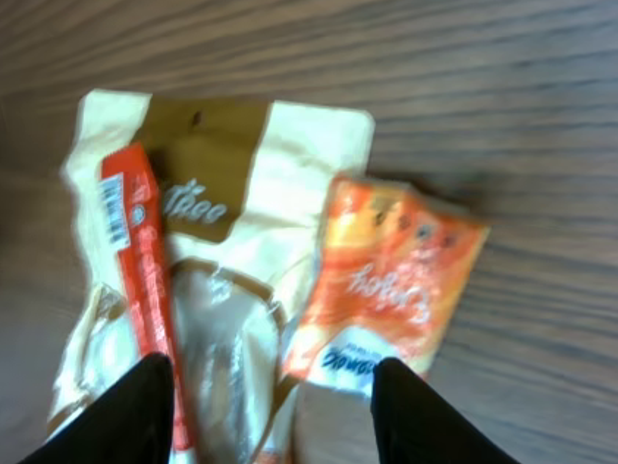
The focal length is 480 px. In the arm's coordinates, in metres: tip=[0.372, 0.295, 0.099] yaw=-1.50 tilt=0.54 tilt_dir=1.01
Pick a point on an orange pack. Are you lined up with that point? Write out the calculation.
Orange pack: pixel (401, 241)
Where the gripper would land: (372, 287)
Gap right in the image ≈ 0.008 m
Gap up in the image ≈ 0.015 m
Image right, in the arm's axes = (cos(yaw), sin(yaw)) = (cos(-1.50), sin(-1.50)) = (0.071, -0.997)
Image up, in the arm's axes = (-sin(yaw), cos(yaw)) = (0.997, 0.071)
Move = gap right · image right + gap up · image up = 0.008 · (0.071, -0.997) + 0.015 · (0.997, 0.071) = (0.016, -0.007) m
Target = tip + move = (0.372, 0.295) + (0.016, -0.007) = (0.388, 0.288) m
Distance to move = √(0.016² + (-0.007)²) = 0.017 m
Lined up (within 0.02 m)? 0.017 < 0.02, so yes
